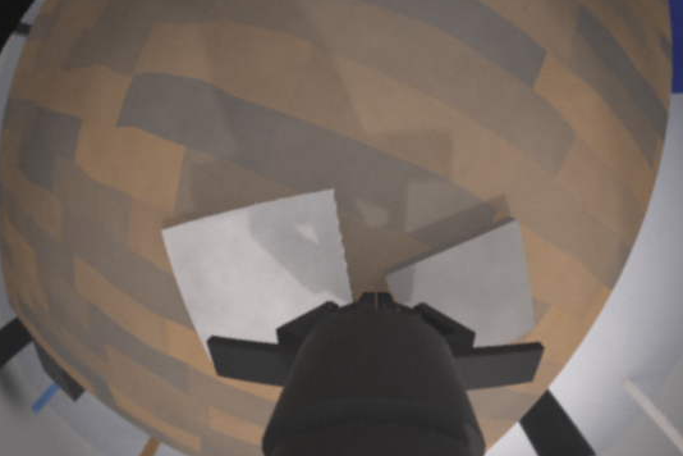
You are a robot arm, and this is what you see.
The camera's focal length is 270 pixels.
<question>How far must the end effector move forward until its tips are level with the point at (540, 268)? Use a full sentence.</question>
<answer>The approach-axis offset between the TCP and the point at (540, 268) is 0.009 m.</answer>
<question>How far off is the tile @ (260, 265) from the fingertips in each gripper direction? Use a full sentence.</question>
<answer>Measured from the fingertips in the gripper frame, the tile @ (260, 265) lies 0.061 m to the left, 0.026 m up and 0.008 m back.</answer>
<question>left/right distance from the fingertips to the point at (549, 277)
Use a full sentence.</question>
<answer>Measured sideways from the fingers, the position of the point at (549, 277) is 0.114 m to the right.</answer>
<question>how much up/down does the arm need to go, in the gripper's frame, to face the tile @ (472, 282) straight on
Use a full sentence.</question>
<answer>The gripper's vertical error to the tile @ (472, 282), expressed in its own frame, is 0.016 m up.</answer>
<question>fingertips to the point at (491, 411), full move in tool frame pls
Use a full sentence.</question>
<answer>My fingers reach the point at (491, 411) once I move 0.099 m to the right, 0.112 m down and 0.014 m forward.</answer>
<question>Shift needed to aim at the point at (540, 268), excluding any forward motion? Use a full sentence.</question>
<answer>In the plane at right angles to the fingers, the tool must move to align with the point at (540, 268) by 0.104 m to the right and 0.019 m up.</answer>
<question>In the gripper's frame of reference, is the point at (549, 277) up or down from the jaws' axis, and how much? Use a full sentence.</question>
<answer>Aligning the fingers with the point at (549, 277), as seen in the wrist camera, takes a vertical move of 0.012 m up.</answer>
